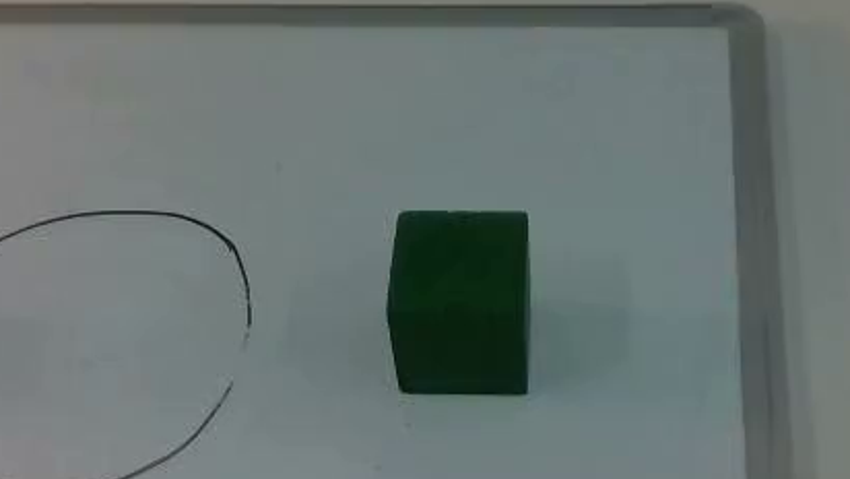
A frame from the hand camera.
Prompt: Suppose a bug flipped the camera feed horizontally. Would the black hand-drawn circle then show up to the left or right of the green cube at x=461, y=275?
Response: right

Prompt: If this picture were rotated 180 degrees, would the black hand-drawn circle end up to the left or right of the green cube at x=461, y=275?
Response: right

